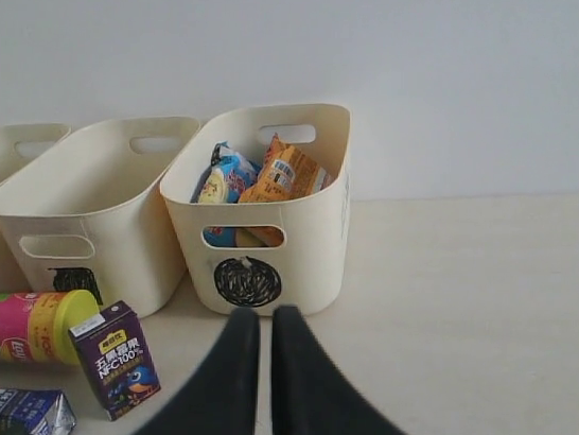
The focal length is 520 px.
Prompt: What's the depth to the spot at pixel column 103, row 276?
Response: Approximately 0.511 meters.

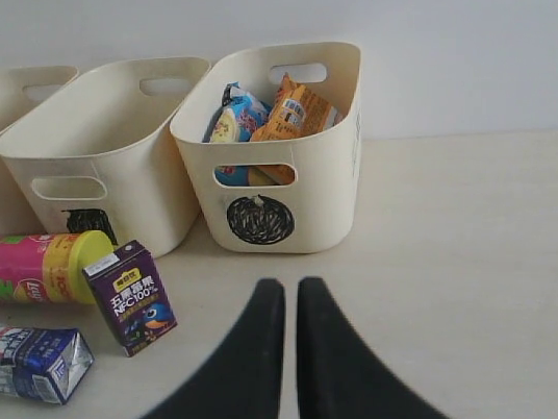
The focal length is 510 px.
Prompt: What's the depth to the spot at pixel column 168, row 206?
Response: Approximately 0.536 meters.

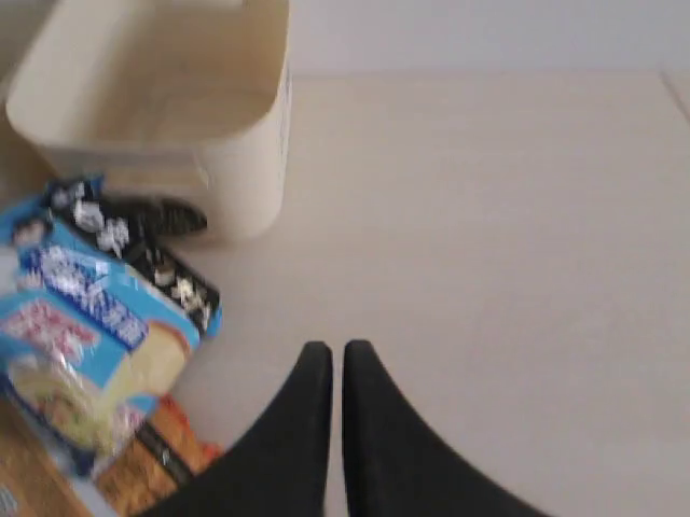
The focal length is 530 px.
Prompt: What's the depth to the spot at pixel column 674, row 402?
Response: Approximately 0.375 meters.

